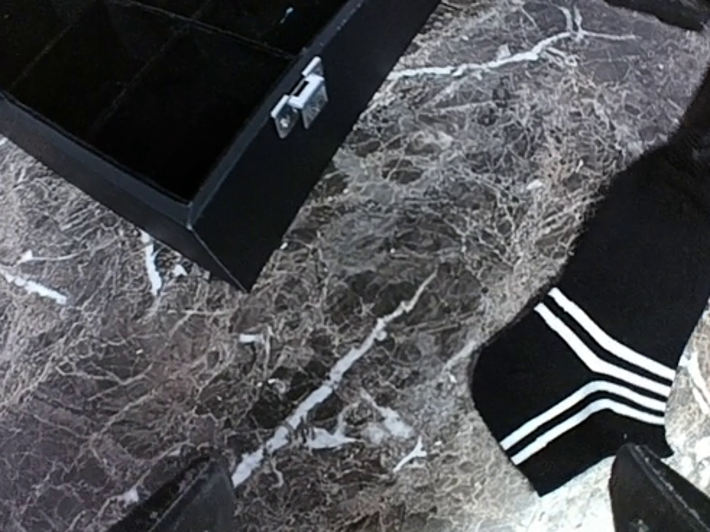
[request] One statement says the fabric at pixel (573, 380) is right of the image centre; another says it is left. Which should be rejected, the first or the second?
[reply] the second
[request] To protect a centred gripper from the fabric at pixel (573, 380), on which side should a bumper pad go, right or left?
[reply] right
